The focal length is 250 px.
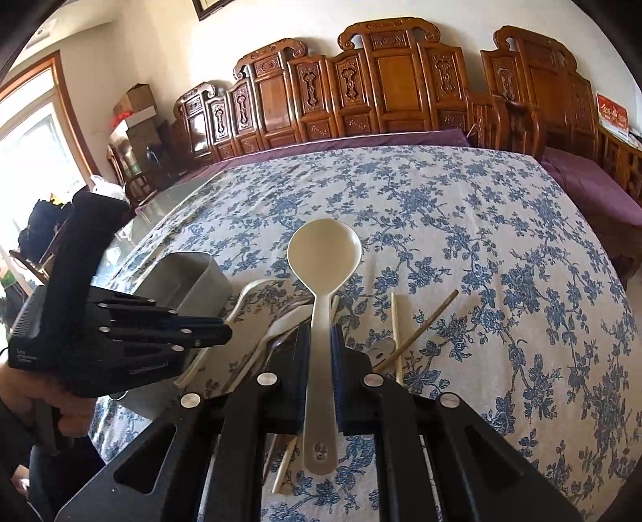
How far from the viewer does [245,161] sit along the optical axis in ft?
4.218

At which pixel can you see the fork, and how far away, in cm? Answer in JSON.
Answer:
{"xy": [245, 294], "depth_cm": 29.4}

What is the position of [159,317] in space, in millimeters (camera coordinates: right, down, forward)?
(-131, 38, 170)

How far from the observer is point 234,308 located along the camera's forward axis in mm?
280

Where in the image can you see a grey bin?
(200, 272)

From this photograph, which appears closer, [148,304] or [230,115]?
[148,304]

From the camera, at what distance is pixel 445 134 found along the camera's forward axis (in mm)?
881

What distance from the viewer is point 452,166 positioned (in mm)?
417

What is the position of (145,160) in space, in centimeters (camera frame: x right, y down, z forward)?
(-141.6, -89.9, 149.3)

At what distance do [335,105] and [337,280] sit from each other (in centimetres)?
127.0

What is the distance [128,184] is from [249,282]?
1.831 m

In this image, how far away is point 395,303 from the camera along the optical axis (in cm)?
22.9

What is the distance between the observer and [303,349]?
10.2 cm

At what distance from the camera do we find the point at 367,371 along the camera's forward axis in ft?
0.288

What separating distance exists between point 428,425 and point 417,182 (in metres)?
0.412

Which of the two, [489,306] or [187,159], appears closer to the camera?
[489,306]

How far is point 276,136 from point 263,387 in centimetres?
152.0

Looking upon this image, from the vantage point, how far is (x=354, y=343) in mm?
213

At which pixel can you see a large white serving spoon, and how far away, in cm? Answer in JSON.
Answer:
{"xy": [324, 253], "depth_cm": 18.9}

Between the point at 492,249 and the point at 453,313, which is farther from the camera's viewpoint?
the point at 492,249
